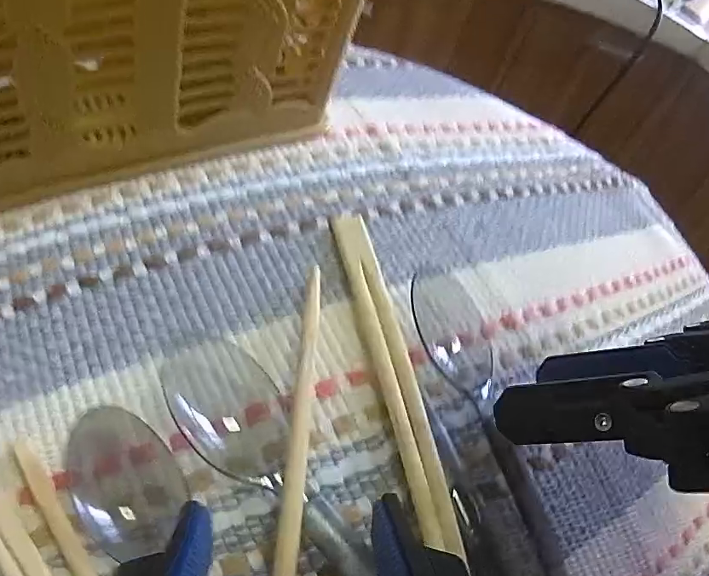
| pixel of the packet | Not visible |
| spatial distance the spot at pixel (692,469) to the spot at pixel (302,76) | 0.208 m |
| tan slotted caddy visible | Yes |
